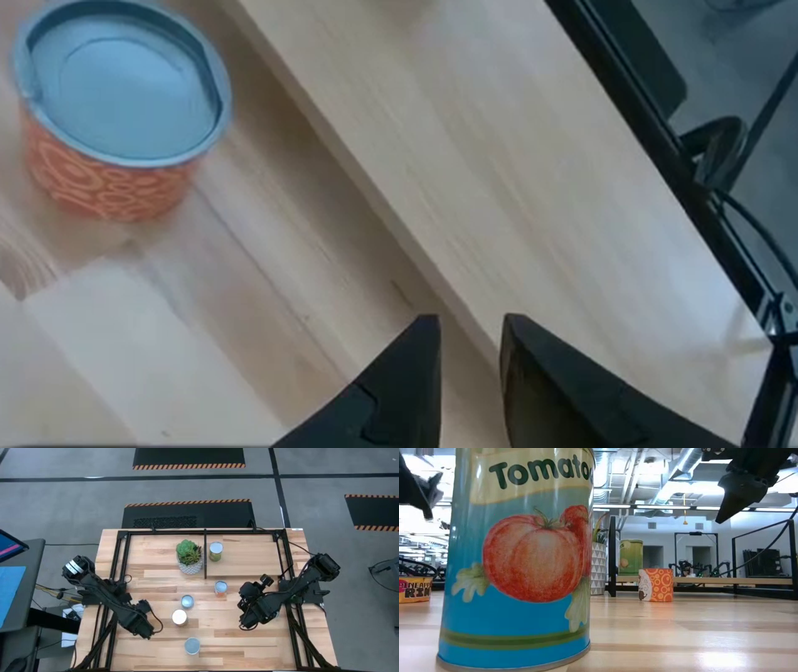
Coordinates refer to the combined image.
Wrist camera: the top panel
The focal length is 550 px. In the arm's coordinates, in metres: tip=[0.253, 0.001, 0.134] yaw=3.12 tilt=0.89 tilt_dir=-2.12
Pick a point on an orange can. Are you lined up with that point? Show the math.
Orange can: at (118, 102)
Where the gripper would land if lowered straight down: (257, 401)
Offset right in the image: about -0.073 m
Offset up in the image: about 0.085 m
Image right, in the arm's axes = (cos(yaw), sin(yaw)) = (cos(3.12), sin(3.12)) = (-1.000, 0.022)
Image up, in the arm's axes = (-sin(yaw), cos(yaw)) = (-0.022, -1.000)
Move = offset right * image right + offset up * image up = -0.073 * (-1.000, 0.022) + 0.085 * (-0.022, -1.000) = (0.071, -0.087) m
Goal = tip + move = (0.253, 0.001) + (0.071, -0.087) = (0.324, -0.086) m
Distance to move = sqrt(0.071^2 + (-0.087)^2) = 0.112 m
Lined up (within 0.02 m)? 0.112 >= 0.02, so no
